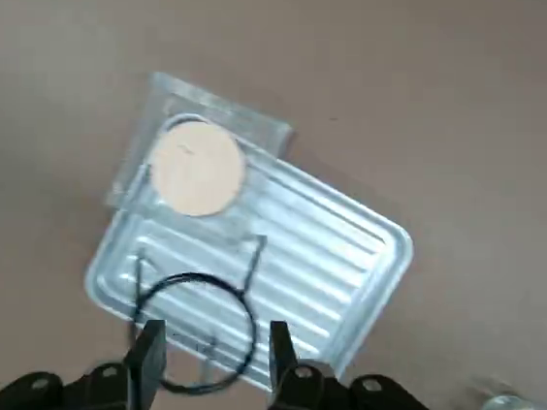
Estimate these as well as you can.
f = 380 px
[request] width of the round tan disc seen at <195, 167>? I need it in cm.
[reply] Probably around 8.4 centimeters.
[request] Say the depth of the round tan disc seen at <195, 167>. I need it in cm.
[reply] 33.5 centimeters, roughly.
